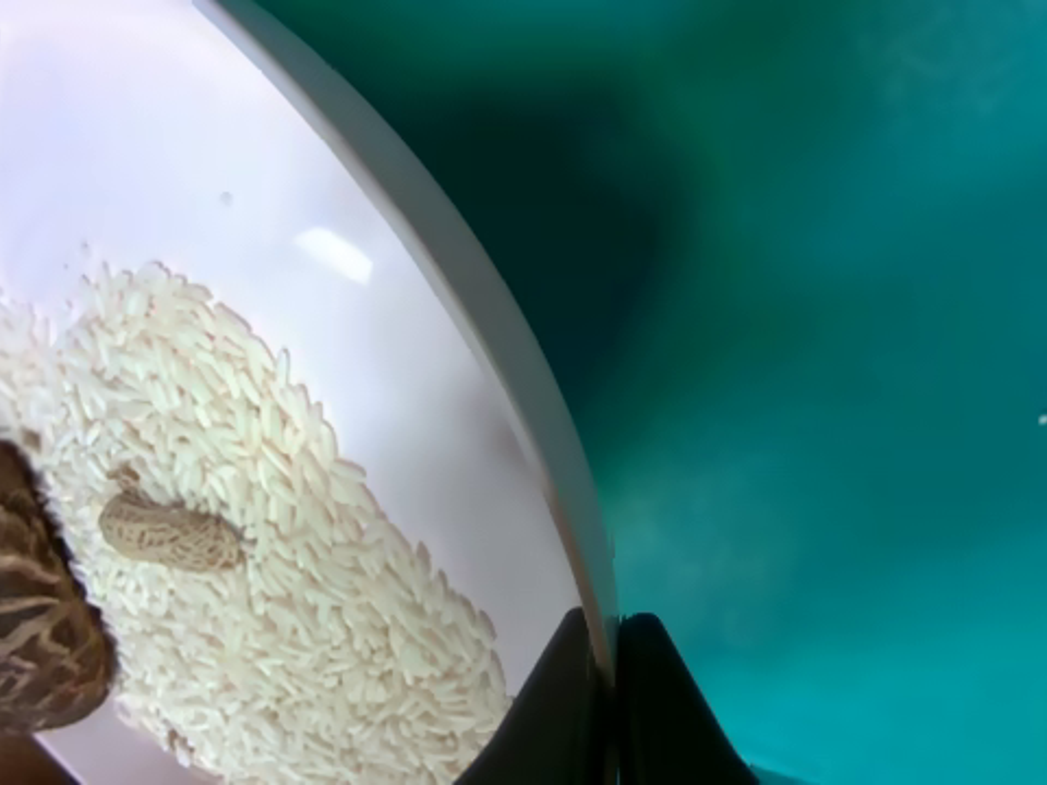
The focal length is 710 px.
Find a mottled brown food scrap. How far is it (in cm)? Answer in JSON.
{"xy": [1, 589], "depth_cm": 12.7}
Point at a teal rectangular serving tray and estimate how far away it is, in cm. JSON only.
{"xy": [960, 328], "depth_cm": 14.4}
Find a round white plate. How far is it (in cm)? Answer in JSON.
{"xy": [134, 153], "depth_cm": 9.8}
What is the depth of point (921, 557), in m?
0.165
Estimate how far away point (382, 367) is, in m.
0.101
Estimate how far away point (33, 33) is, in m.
0.093
